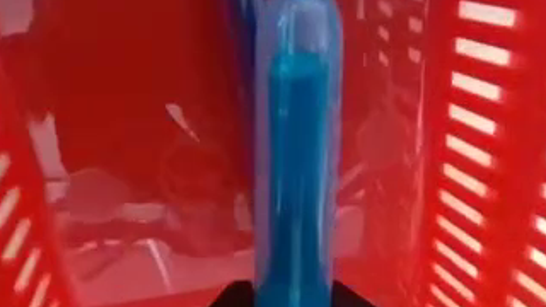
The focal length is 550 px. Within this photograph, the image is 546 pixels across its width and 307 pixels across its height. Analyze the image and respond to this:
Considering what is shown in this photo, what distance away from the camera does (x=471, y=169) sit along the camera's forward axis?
120 mm

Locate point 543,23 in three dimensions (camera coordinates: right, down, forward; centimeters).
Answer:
(4.5, -2.1, 9.8)

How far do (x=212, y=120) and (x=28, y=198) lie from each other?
0.129ft

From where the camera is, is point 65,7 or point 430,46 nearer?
point 65,7

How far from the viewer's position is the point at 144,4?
10.2cm

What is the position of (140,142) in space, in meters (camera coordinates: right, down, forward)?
(-0.027, -0.002, 0.112)

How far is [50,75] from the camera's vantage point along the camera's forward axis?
102 millimetres

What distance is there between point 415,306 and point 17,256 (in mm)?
102

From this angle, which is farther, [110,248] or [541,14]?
[110,248]

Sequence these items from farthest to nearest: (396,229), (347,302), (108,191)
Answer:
1. (396,229)
2. (108,191)
3. (347,302)

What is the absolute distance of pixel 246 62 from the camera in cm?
11.1

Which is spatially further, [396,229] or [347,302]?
[396,229]

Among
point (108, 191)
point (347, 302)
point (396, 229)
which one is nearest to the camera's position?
point (347, 302)

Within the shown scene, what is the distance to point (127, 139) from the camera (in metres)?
0.111

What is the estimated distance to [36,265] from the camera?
104mm

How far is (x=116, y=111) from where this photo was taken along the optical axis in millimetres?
108

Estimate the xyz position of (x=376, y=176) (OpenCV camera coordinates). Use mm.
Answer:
(24, 6, 130)

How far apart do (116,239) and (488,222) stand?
0.080 meters

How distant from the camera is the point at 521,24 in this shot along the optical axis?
102mm

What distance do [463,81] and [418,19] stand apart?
0.050 ft

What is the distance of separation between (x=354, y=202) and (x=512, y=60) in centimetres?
4.6

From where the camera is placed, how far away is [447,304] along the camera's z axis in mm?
138
